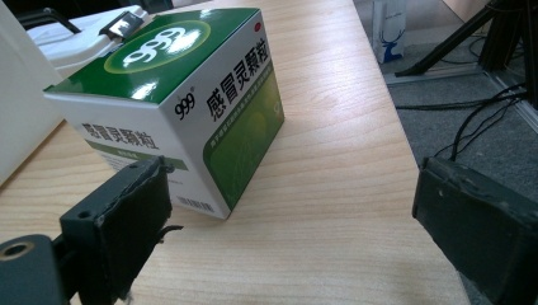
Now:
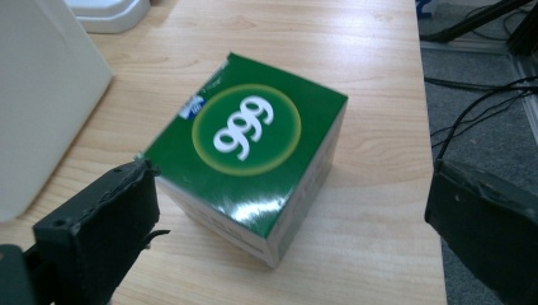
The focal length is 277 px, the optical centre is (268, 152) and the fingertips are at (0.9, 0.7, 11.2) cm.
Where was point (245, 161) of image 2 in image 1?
[149, 62]
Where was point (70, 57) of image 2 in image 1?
[26, 75]
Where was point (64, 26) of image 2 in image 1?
[20, 46]
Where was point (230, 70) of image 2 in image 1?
[154, 23]
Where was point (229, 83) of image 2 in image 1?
[150, 28]
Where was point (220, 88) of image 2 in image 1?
[141, 33]
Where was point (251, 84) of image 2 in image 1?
[170, 23]
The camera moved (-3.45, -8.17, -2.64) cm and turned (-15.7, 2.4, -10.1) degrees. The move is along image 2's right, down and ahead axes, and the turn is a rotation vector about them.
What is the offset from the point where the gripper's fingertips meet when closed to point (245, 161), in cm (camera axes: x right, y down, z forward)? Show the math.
In image 1: (149, 62)
Lens distortion: small
Corrected for the turn = (149, 62) rotated by (15.7, -2.4, 10.1) degrees = (143, -61)
Disparity in y = -61 − 161 = -222 px
Pixels from centre = -61 − 152 = -213 px
Depth = (focal length × move down − pixels from centre × move ahead) ÷ disparity = (277 × (-8.17) − (-213) × (-2.64)) ÷ (-222) = (-2263.09 − 562.32) ÷ (-222) = -2825.41 ÷ (-222) = 12.7 cm
Right of the camera = (x − centre x) × depth ÷ focal length = (245 − 268) × 12.7 ÷ 277 = -1.1 cm
Down from the camera = (y − centre y) × depth ÷ focal length = (161 − 152) × 12.7 ÷ 277 = 0.4 cm
From the fingertips = (right, down, depth) − fingertips = (-1.1, 0.4, 12.7) − (0.9, 0.7, 11.2) = (-2.0, -0.3, 1.5) cm
Is that point where the fingertips would close? maybe
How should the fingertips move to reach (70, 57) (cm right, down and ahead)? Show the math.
In image 1: (26, 75)
Lens distortion: small
Corrected for the turn = (26, 75) rotated by (15.7, -2.4, 10.1) degrees = (-8, -75)
Disparity in y = -75 − 57 = -132 px
Pixels from centre = -75 − 152 = -227 px
Depth = (focal length × move down − pixels from centre × move ahead) ÷ disparity = (277 × (-8.17) − (-227) × (-2.64)) ÷ (-132) = (-2263.09 − 599.28) ÷ (-132) = -2862.37 ÷ (-132) = 21.7 cm
Right of the camera ≈ -15.7 cm
Down from the camera ≈ -7.5 cm
From the fingertips = (right, down, depth) − fingertips = (-15.7, -7.5, 21.7) − (0.9, 0.7, 11.2) = (-16.6, -8.2, 10.5) cm
Is that point where the fingertips would close? no
